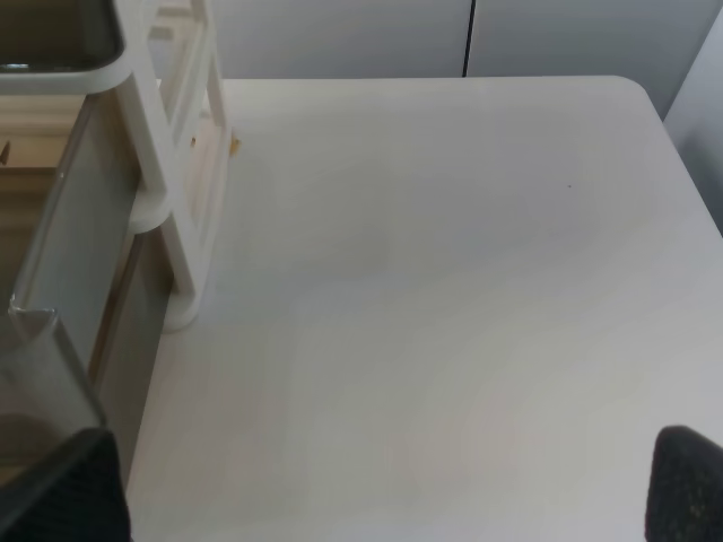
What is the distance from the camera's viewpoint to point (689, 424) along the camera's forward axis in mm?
422

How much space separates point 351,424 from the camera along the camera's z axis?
1.357 ft

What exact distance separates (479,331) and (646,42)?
415 millimetres

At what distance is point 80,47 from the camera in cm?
31.1

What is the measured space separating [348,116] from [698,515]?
542 mm

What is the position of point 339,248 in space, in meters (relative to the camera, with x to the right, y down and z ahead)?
(-0.018, -0.017, 0.503)

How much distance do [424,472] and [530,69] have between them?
0.479 metres

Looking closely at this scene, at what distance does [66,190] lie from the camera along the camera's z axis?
0.289 meters

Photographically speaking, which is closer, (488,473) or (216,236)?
(488,473)

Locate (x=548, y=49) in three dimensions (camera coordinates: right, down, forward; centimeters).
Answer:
(18.6, -22.5, 70.1)

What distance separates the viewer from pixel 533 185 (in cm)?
55.3

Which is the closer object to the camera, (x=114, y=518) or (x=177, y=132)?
(x=114, y=518)

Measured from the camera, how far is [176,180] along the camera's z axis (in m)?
0.402

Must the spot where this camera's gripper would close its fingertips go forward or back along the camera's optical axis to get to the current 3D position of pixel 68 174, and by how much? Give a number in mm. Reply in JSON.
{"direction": "forward", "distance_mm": 171}

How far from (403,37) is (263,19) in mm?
138

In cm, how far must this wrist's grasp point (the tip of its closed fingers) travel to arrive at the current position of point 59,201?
21.4

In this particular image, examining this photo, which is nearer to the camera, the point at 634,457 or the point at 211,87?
the point at 634,457

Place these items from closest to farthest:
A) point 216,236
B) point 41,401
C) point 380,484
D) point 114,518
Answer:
1. point 114,518
2. point 41,401
3. point 380,484
4. point 216,236

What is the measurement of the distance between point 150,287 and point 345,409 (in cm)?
14.1

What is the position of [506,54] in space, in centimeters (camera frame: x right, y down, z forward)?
(14.5, -22.1, 70.5)

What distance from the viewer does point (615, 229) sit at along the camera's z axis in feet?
1.721

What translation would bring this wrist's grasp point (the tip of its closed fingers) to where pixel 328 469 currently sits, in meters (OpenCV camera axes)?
(-0.023, 0.083, 0.275)

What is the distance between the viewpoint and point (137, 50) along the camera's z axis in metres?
0.334

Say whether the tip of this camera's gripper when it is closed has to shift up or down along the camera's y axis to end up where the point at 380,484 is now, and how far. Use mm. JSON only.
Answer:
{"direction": "down", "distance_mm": 91}

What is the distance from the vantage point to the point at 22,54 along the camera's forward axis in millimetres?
315

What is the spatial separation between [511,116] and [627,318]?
22.3 centimetres

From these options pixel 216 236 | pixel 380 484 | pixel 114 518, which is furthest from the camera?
pixel 216 236
